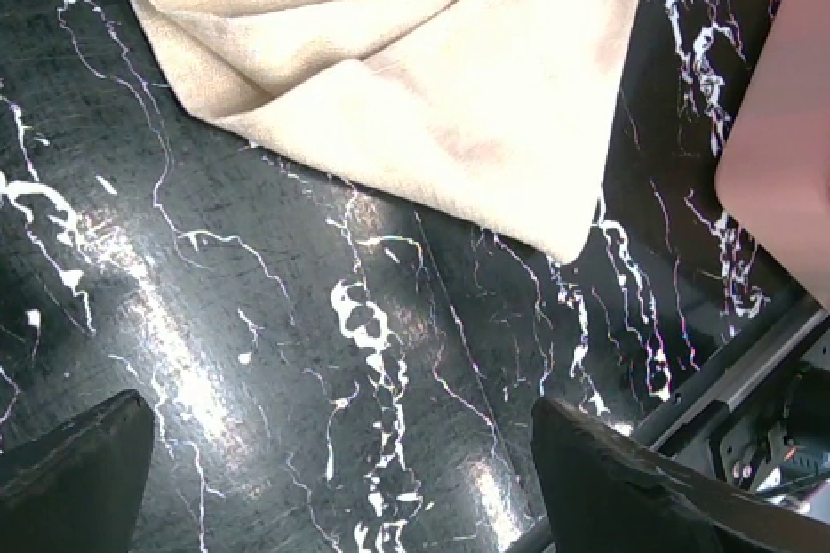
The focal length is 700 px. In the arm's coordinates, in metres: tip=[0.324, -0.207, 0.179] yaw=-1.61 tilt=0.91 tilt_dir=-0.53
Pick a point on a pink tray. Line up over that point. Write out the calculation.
Pink tray: at (797, 178)
Spot straight below the gripper: (144, 327)
Error right in the picture: about 0.379 m
Error up in the picture: about 0.080 m
Picture right, in the arm's axes = (cos(yaw), sin(yaw)) = (cos(-1.61), sin(-1.61)) = (-0.039, -0.999)
Picture up, in the arm's axes = (-sin(yaw), cos(yaw)) = (0.999, -0.039)
Move = error right * picture right + error up * picture up = 0.379 * (-0.039, -0.999) + 0.080 * (0.999, -0.039) = (0.065, -0.382) m
New position = tip + move = (0.324, -0.207) + (0.065, -0.382) = (0.389, -0.589) m
Length of the move = sqrt(0.065^2 + (-0.382)^2) = 0.387 m
Lined up before moving (within 0.02 m)? 0.387 >= 0.02, so no
